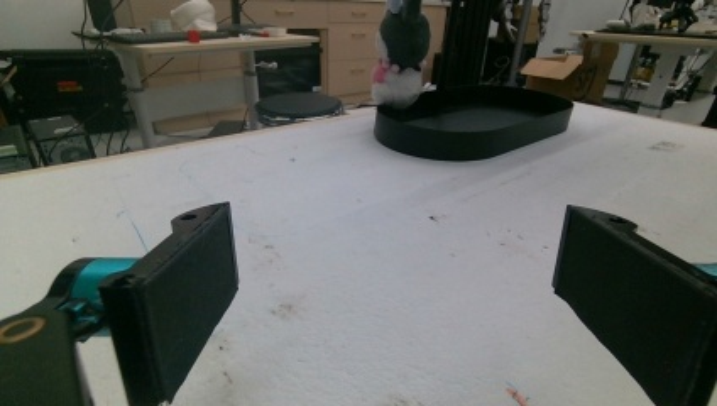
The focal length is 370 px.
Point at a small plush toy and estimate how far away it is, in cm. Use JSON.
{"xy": [405, 31], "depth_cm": 36.4}
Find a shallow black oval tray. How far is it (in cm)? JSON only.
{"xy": [467, 122], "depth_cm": 48.3}
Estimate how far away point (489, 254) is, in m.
0.227
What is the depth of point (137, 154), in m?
0.355
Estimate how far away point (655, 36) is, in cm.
161.8
